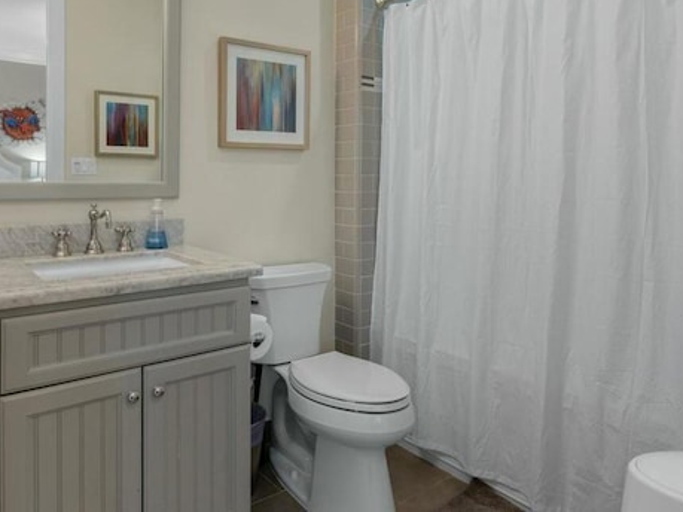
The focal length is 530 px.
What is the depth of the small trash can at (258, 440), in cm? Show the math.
Opposite edges: (255, 402), (252, 488)
Physical size ~ 32.6 cm
Size in pixels = sqrt((255 - 252)**2 + (488 - 402)**2) = 86 px
Distance = focal length * physical size / size in pixels = 530 * 32.6 / 86 = 200.9 cm
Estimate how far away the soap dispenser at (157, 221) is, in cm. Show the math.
Opposite edges: (156, 198), (156, 250)
Physical size ~ 18.7 cm
Size in pixels = 250 - 198 = 52 px
Distance = focal length * physical size / size in pixels = 530 * 18.7 / 52 = 190.6 cm
